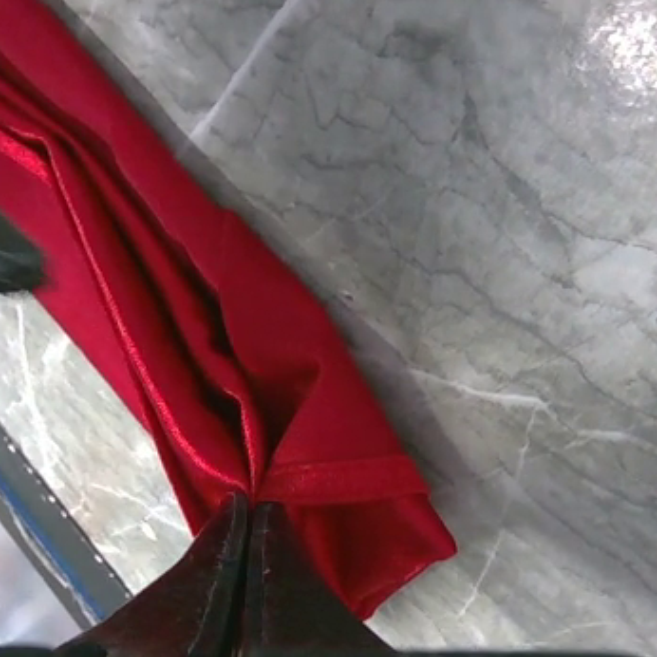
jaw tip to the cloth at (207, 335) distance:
4.7 cm
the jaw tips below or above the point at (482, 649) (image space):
above
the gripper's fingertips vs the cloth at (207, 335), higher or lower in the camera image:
lower
